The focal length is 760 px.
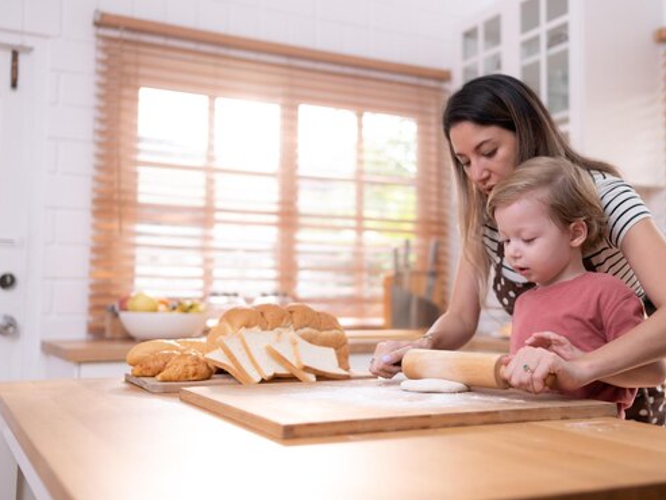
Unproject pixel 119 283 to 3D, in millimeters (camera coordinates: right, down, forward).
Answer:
(-867, 135, 3145)

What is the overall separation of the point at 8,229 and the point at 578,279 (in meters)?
2.44

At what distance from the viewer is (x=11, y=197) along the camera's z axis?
3.06 meters

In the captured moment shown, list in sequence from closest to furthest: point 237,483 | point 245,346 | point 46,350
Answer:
point 237,483, point 245,346, point 46,350

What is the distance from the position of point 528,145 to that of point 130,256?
6.84ft

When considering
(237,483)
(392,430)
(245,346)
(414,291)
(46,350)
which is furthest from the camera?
(414,291)

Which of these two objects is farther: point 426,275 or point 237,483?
point 426,275

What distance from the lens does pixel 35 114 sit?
3098 mm

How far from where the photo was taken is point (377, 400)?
109 centimetres

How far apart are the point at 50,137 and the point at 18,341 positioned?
81 cm

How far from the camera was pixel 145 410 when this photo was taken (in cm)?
110

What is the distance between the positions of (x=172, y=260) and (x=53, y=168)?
1.95 ft

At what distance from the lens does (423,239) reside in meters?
3.81

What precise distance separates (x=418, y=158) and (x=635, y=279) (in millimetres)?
2491

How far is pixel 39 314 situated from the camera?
3.05 m

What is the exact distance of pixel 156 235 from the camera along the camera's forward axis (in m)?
3.22

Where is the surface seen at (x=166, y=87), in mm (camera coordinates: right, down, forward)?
(-705, -692, 3276)

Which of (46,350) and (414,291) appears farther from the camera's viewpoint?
(414,291)

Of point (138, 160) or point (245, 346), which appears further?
point (138, 160)

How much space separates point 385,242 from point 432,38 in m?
1.10

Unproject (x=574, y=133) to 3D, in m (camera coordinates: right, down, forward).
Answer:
(0.95, -0.46, 2.96)

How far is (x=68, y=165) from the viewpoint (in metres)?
3.11

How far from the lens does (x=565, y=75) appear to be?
3078 mm
